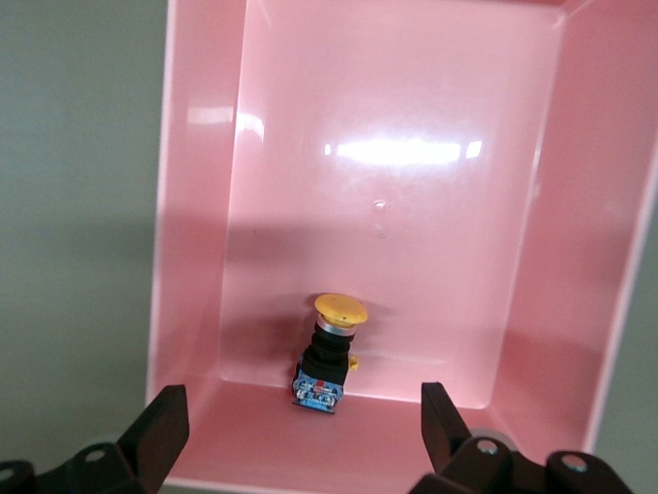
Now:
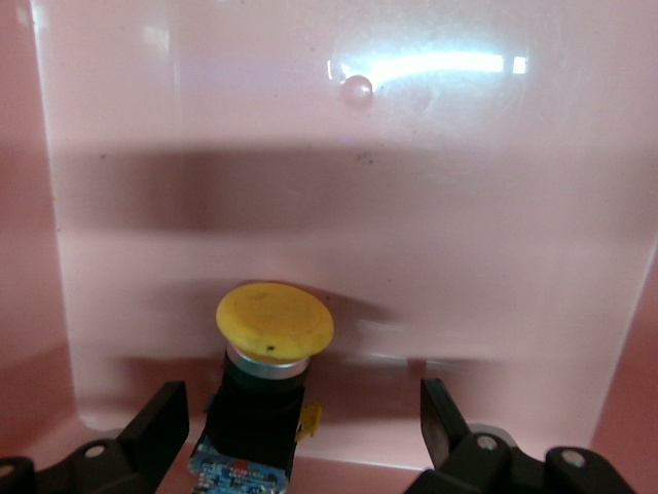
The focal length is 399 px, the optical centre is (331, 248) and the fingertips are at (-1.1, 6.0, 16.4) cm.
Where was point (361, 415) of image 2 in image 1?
[376, 368]
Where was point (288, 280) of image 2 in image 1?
[343, 293]
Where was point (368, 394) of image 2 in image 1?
[380, 355]
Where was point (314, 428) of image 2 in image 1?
[355, 367]
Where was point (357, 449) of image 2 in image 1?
[372, 389]
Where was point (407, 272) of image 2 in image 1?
[400, 289]
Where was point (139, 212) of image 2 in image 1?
[269, 257]
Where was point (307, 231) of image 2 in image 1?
[354, 269]
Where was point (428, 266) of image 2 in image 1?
[410, 286]
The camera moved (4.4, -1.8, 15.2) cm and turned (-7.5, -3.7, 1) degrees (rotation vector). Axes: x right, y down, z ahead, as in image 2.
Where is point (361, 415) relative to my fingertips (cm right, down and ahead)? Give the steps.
Match in image 1: (376, 368)
Lens distortion: small
Corrected for the turn = (376, 368) rotated by (7.5, 3.7, -1) degrees = (402, 313)
Disparity in y = 313 - 415 = -102 px
Pixels from centre = 313 - 248 = 65 px
Depth = (focal length * move down - pixels from centre * move ahead) / disparity = (399 * (-1.8) - 65 * 15.2) / (-102) = (-718.2 - 988) / (-102) = -1706.2 / (-102) = 16.7 cm
Right of the camera = (x - centre x) * depth / focal length = (361 - 331) * 16.7 / 399 = 1.3 cm
Down from the camera = (y - centre y) * depth / focal length = (415 - 248) * 16.7 / 399 = 7.0 cm
Offset = (right, down, depth) - fingertips = (1.3, 7.0, 16.7) - (-1.1, 6.0, 16.4) = (2.4, 1.0, 0.3) cm
Between the fingers? maybe
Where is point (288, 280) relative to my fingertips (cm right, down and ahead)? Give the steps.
Match in image 1: (343, 293)
Lens distortion: small
Corrected for the turn = (343, 293) rotated by (7.5, 3.7, -1) degrees = (369, 240)
Disparity in x = 369 - 288 = 81 px
Pixels from centre = 369 - 331 = 38 px
Depth = (focal length * move right - pixels from centre * move ahead) / disparity = (399 * 4.4 - 38 * 15.2) / 81 = (1755.6 - 577.6) / 81 = 1178 / 81 = 14.5 cm
Right of the camera = (x - centre x) * depth / focal length = (288 - 331) * 14.5 / 399 = -1.6 cm
Down from the camera = (y - centre y) * depth / focal length = (280 - 248) * 14.5 / 399 = 1.2 cm
Offset = (right, down, depth) - fingertips = (-1.6, 1.2, 14.5) - (-1.1, 6.0, 16.4) = (-0.5, -4.8, -1.9) cm
Between the fingers? no
